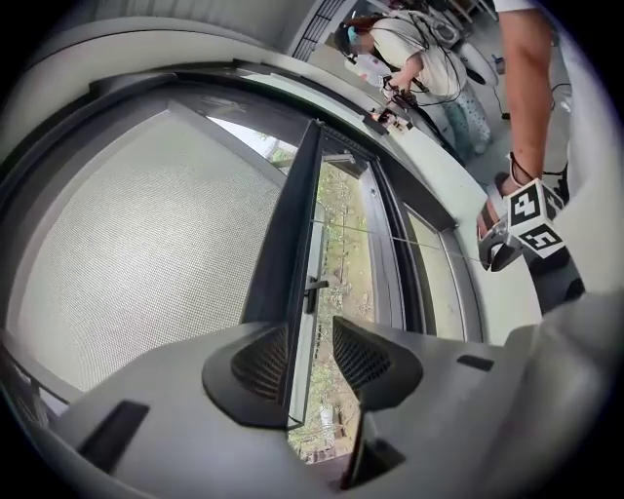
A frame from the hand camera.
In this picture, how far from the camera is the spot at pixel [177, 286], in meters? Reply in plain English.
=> The spot at pixel [177, 286] is at a depth of 0.242 meters.
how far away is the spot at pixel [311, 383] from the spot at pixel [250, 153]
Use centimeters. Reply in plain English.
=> The straight-line distance between the spot at pixel [250, 153] and the spot at pixel [311, 383] is 77.5 centimeters.
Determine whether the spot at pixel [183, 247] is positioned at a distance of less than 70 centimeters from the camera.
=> yep
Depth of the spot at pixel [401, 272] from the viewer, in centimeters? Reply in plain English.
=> From the lens, the spot at pixel [401, 272] is about 23.2 centimeters away.
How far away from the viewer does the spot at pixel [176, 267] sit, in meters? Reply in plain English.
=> From where the picture was taken, the spot at pixel [176, 267] is about 0.251 meters away.
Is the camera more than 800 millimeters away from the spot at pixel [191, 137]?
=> nope
